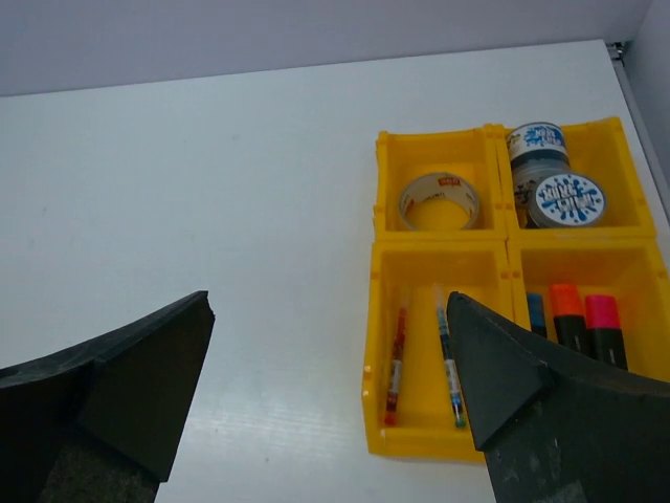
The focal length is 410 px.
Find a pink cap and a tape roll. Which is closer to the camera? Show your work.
Pink cap: pixel (601, 306), depth ≈ 37.6 cm
Tape roll: pixel (436, 186), depth ≈ 46.2 cm
Depths: 37.6 < 46.2
Answer: pink cap
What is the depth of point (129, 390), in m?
0.094
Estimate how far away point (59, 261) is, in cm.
53.7
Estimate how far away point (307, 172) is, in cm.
54.0
